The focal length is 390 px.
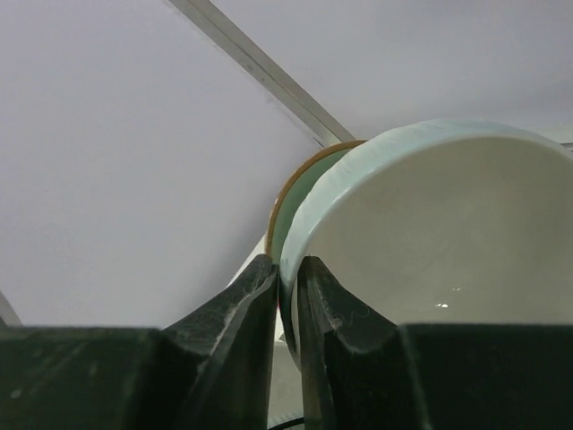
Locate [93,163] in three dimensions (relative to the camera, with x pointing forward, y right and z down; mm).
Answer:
(564, -278, -74)

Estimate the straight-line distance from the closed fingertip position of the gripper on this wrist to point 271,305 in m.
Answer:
0.035

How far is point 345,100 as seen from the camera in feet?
1.706

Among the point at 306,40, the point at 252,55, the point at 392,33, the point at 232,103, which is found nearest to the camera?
the point at 252,55

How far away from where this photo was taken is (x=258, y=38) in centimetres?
52.1

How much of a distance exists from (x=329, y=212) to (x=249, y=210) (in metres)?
0.547

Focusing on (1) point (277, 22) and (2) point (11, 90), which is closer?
(1) point (277, 22)

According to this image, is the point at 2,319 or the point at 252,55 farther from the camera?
the point at 252,55

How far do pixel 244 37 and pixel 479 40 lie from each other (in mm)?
193

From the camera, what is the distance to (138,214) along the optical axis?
1.952 ft

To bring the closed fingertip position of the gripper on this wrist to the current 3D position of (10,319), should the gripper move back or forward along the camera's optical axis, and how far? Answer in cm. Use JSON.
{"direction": "forward", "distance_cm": 5.8}

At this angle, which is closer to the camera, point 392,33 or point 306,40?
point 392,33

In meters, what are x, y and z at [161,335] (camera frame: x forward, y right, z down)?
(0.035, -0.011, 0.011)

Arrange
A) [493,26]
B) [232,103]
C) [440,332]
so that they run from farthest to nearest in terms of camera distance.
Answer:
[232,103] > [493,26] > [440,332]

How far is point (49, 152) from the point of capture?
0.543 meters

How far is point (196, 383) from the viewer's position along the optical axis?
0.046 m

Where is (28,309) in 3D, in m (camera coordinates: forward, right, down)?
(0.554, -0.367, 0.134)

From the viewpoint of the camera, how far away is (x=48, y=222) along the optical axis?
21.72 inches

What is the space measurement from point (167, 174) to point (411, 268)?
503 millimetres

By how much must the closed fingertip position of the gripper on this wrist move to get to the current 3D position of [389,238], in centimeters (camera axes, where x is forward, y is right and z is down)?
(1.1, 4.3, -0.8)

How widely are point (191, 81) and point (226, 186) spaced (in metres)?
0.173

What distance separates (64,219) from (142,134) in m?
0.165

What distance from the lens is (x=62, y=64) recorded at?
0.537 meters

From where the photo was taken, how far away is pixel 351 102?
1.690ft

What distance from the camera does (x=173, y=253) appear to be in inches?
24.45

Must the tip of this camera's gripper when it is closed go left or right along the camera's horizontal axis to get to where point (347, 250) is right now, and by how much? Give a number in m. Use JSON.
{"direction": "right", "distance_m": 0.025}

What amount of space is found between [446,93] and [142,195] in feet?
1.453
